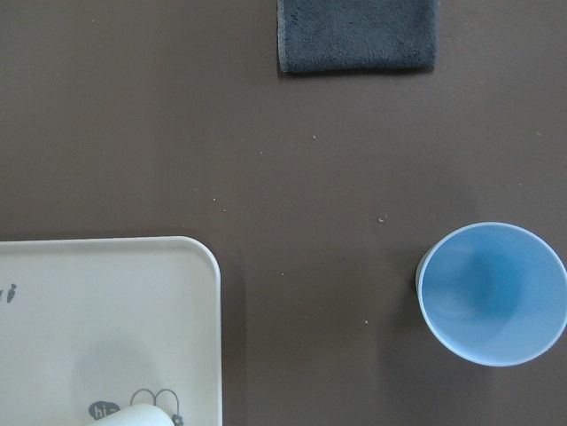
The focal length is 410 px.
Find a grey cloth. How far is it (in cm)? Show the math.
Location: (323, 35)
Endpoints: (277, 36), (437, 36)
Apparent span = 437 - 277 = 160 px
Actual span: about 12.1 cm
Distance = focal length * actual span / apparent span = 410 * 12.1 / 160 = 31.0 cm
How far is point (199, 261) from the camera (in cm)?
33.1
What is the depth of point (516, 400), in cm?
28.6
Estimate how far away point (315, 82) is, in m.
0.332
